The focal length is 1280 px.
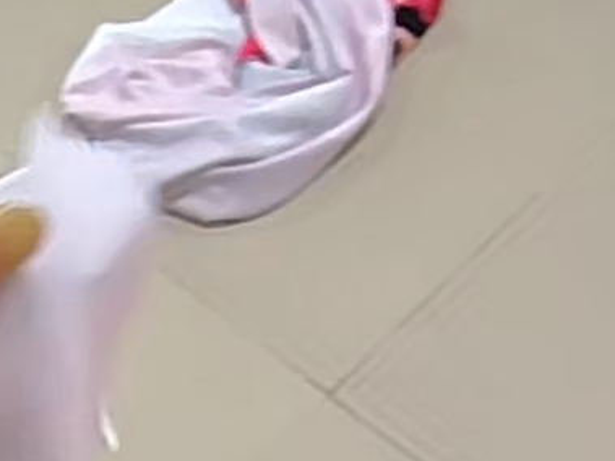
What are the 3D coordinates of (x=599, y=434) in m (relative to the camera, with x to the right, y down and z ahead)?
(0.150, 0.104, 0.681)

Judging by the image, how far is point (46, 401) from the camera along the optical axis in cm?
20.0

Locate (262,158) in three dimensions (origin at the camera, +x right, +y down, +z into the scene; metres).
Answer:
(-0.028, -0.044, 0.772)

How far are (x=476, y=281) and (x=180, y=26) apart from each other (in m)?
0.273

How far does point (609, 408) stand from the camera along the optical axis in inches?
27.56

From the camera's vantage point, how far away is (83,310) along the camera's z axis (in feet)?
0.654

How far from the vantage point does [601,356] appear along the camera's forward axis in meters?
0.738

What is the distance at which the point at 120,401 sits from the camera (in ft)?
2.207

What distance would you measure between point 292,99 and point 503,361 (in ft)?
0.667

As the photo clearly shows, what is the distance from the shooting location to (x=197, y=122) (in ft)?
2.587

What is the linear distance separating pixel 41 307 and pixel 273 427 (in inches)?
19.41

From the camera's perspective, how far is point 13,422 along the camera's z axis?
0.646 ft

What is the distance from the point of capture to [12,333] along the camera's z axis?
0.190 m

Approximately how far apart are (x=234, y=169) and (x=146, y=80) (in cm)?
10.5

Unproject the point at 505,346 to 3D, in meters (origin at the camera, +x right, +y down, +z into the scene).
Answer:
(0.111, 0.065, 0.737)

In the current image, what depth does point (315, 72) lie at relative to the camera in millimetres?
806
